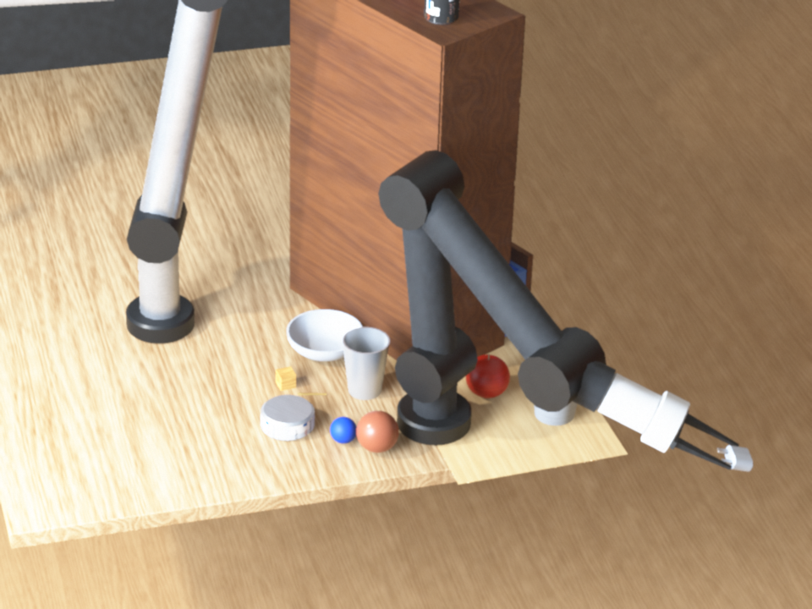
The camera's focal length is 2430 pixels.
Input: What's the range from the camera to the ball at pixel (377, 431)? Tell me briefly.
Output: Around 3.78 m.
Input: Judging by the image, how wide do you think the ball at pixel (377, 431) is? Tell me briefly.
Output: 0.07 m or so.
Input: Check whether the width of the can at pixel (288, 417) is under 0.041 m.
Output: No.
